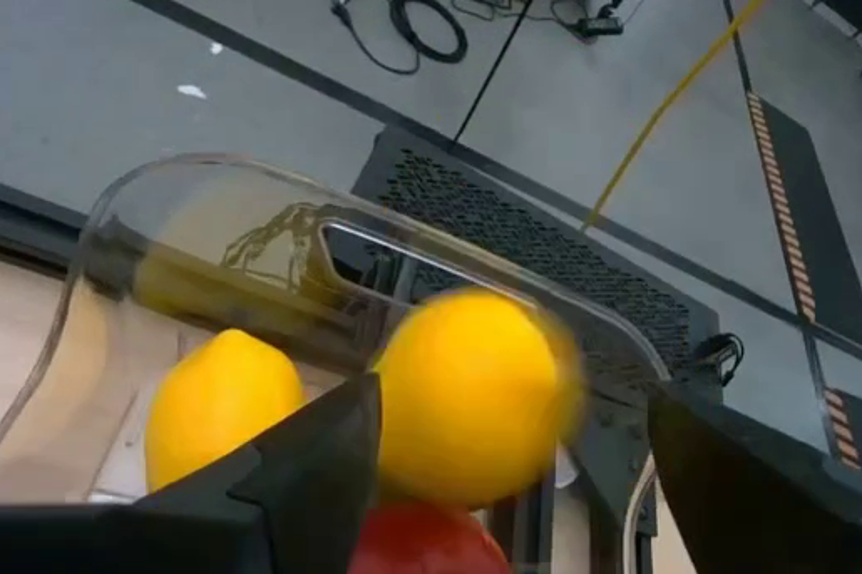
Input: Would lining up on the red apple located at (427, 559) mean heading right?
a. Yes b. No
Output: b
Input: After going 0.9 inches forward, am I still short of the fruit located at (230, 390)?
a. No b. Yes
Output: b
Input: Work out how far the red apple located at (427, 559) is from the camera's viewpoint.
a. 15 inches b. 9 inches c. 6 inches
Output: c
Input: hmm, the fruit located at (230, 390)... left of my hand or right?
a. left b. right
Output: a
Input: Relative to the claw's center line in the wrist camera, how far up or down is the red apple located at (427, 559)?
a. 2 inches down b. 2 inches up
Output: a
